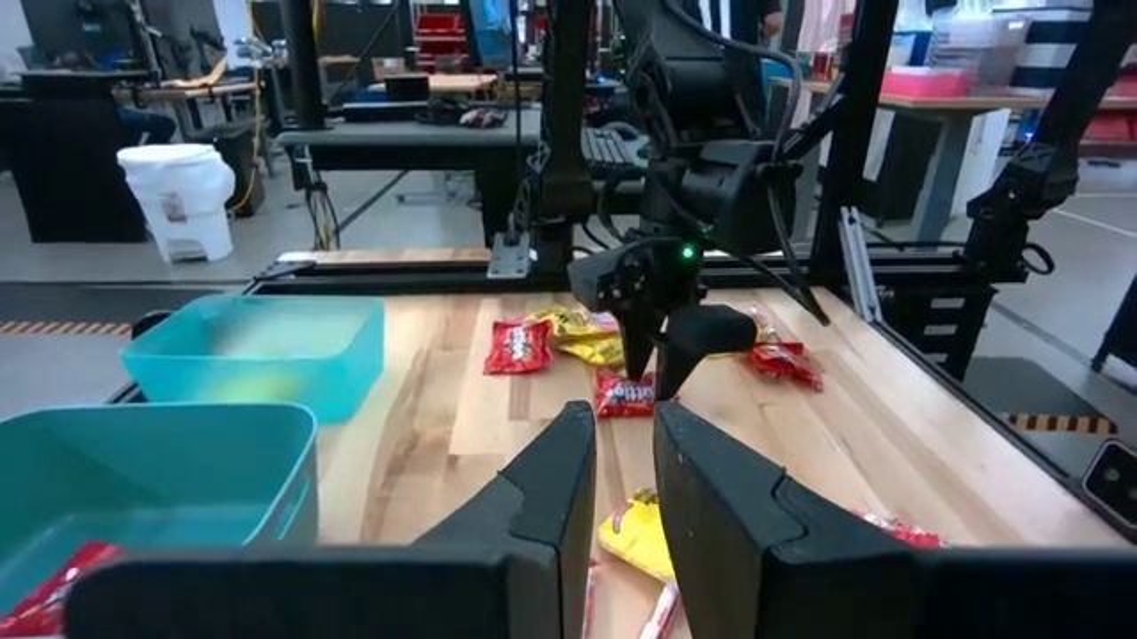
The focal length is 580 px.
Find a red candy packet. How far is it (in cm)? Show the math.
Position in the image: (519, 345)
Opposite edges: (491, 347), (549, 347)
Span in the image = 549 − 491 = 58 px
Actual span ≈ 6.0 cm
Distance = focal length × actual span / span in the image = 580 × 6.0 / 58 = 60.0 cm
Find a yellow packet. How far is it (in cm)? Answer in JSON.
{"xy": [629, 533], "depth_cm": 35.1}
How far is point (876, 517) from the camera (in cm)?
38.3
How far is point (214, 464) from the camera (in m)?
0.374
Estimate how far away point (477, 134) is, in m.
1.016
